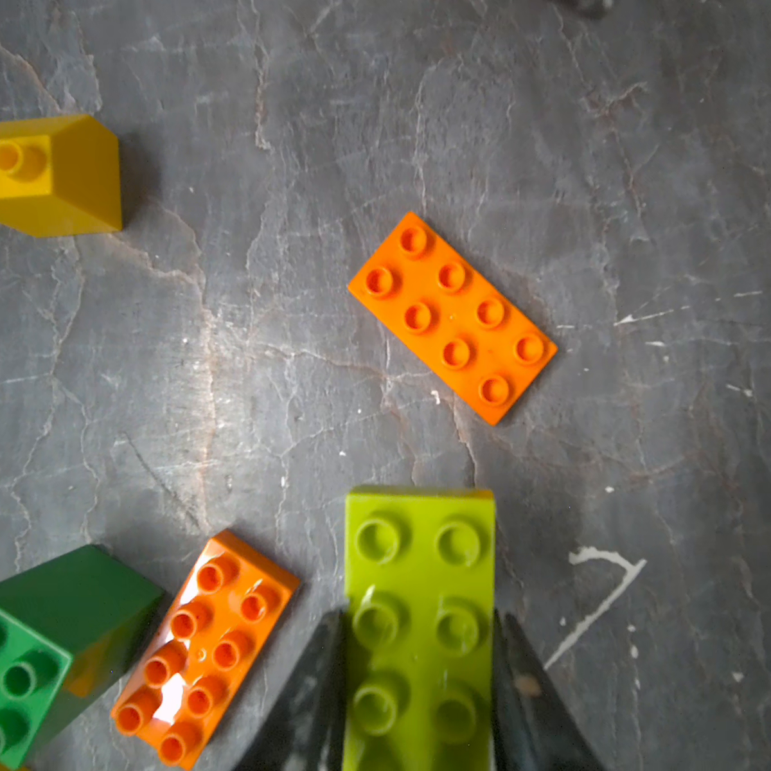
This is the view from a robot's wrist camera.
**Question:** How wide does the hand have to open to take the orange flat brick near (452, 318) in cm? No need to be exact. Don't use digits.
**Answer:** Three centimetres.

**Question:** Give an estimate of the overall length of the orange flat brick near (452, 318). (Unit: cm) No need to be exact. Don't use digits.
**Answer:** Six centimetres.

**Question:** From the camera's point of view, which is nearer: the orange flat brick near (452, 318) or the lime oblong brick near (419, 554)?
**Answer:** The lime oblong brick.

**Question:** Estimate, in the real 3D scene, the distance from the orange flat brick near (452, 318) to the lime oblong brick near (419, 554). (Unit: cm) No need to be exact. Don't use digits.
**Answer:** Seven centimetres.

